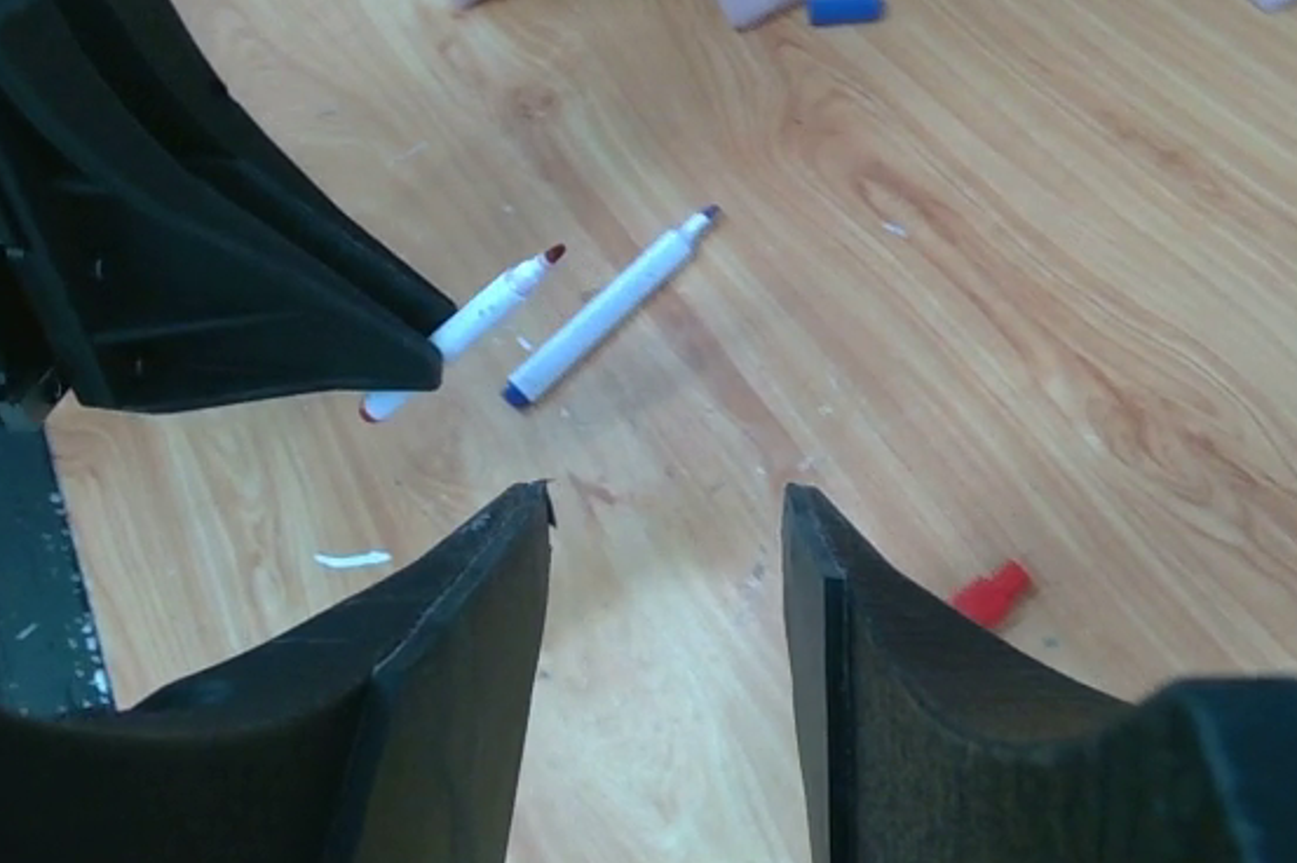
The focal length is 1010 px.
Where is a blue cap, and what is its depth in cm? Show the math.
Position in the image: (840, 8)
Edges: (807, 11), (882, 3)
Size in pixels = √((882 − 807)² + (11 − 3)²) = 75 px
Physical size ≈ 3.1 cm
Distance = focal length × physical size / size in pixels = 1010 × 3.1 / 75 = 41.7 cm
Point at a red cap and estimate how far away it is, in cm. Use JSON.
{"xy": [1000, 585], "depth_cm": 30.5}
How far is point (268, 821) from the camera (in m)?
0.055
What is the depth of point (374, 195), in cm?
46.9
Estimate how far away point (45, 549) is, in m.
0.434
